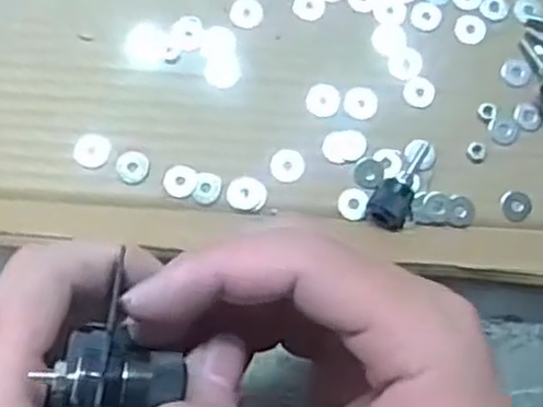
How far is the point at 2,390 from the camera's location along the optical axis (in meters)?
0.185

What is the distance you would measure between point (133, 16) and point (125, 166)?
60 millimetres

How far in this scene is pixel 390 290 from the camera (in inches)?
7.30

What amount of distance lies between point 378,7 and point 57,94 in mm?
130

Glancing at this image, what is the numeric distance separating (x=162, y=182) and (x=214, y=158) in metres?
0.021

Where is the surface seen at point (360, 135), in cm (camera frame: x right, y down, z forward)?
(3.5, -2.7, 29.7)

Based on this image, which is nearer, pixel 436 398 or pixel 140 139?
pixel 436 398

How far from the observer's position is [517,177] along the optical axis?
29.4 cm

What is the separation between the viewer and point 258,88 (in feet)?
0.989

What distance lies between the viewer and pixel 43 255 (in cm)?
20.6

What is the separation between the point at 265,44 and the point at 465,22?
0.081 m

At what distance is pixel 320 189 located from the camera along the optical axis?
294 mm

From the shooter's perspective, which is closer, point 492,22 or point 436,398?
point 436,398

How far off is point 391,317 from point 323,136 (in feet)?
0.411

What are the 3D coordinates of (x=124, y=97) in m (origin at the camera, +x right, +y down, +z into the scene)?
(-0.056, -0.041, 0.300)

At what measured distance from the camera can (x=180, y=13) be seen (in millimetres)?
306

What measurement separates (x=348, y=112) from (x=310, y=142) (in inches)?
0.77

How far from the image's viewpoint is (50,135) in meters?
0.298

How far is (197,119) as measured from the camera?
29.9cm

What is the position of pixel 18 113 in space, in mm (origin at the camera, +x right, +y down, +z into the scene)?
(-96, -34, 300)

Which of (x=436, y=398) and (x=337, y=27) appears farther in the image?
(x=337, y=27)
